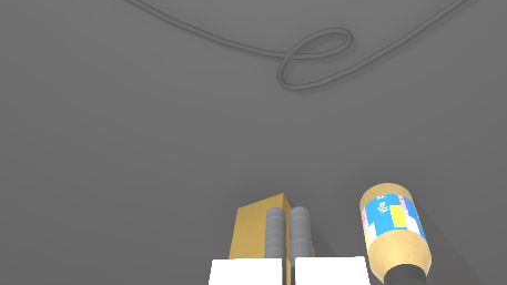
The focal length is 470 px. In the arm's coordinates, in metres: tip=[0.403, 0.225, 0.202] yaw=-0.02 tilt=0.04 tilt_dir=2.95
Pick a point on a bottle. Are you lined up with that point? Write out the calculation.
Bottle: pixel (396, 245)
Spot straight below the gripper: (295, 12)
Error right in the picture ≈ 0.071 m
Error up in the picture ≈ -0.151 m
Picture right, in the arm's axes = (cos(yaw), sin(yaw)) = (cos(-0.02), sin(-0.02)) = (1.000, -0.020)
Picture up, in the arm's axes = (-sin(yaw), cos(yaw)) = (0.020, 1.000)
Move = error right × picture right + error up × picture up = 0.071 × (1.000, -0.020) + (-0.151) × (0.020, 1.000) = (0.068, -0.152) m
Goal = tip + move = (0.403, 0.225) + (0.068, -0.152) = (0.471, 0.073) m
Distance to move = √(0.068² + (-0.152)²) = 0.167 m
Lined up (within 0.02 m)? 0.167 ≥ 0.02, so no
